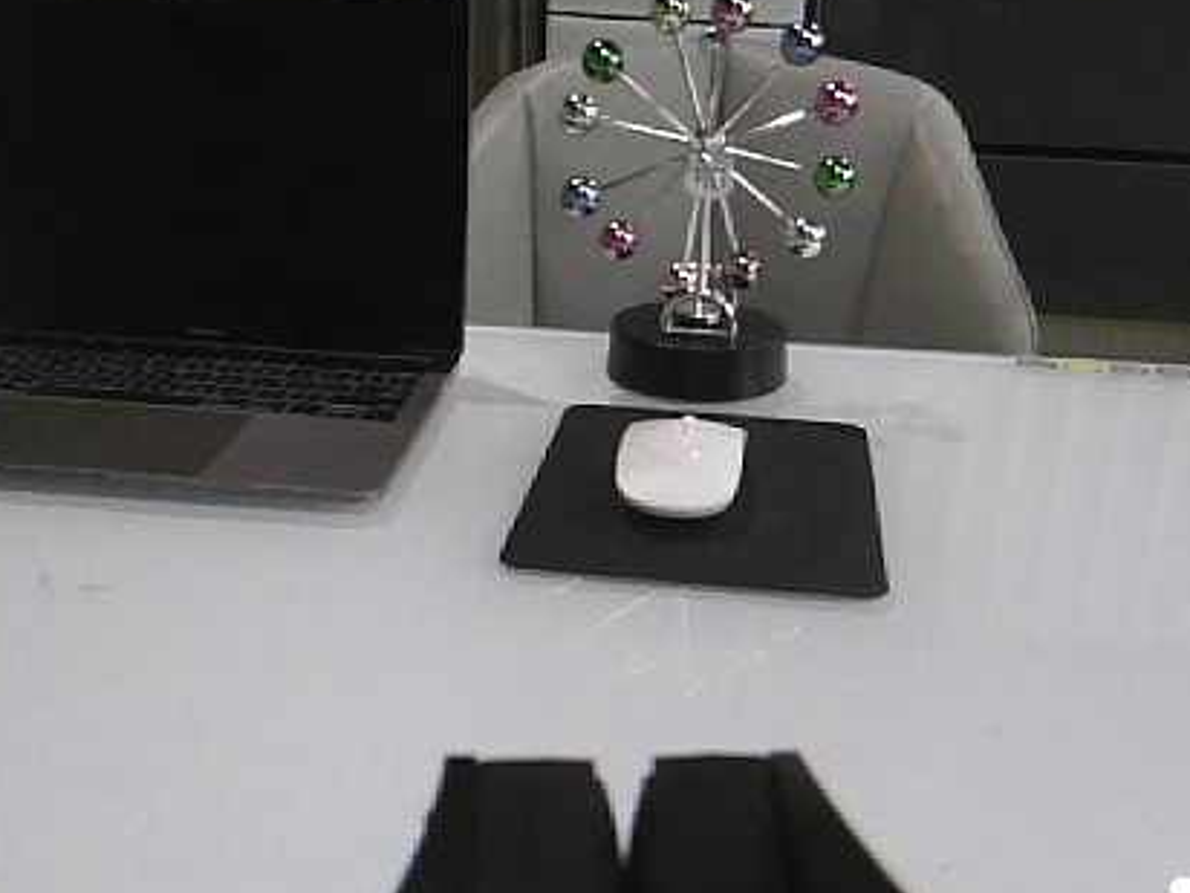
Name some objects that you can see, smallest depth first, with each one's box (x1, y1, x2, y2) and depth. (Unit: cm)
white computer mouse: [615, 416, 748, 517], 64.8 cm
black mouse pad: [500, 405, 890, 598], 65.4 cm
gray chair: [468, 26, 1037, 353], 97.0 cm

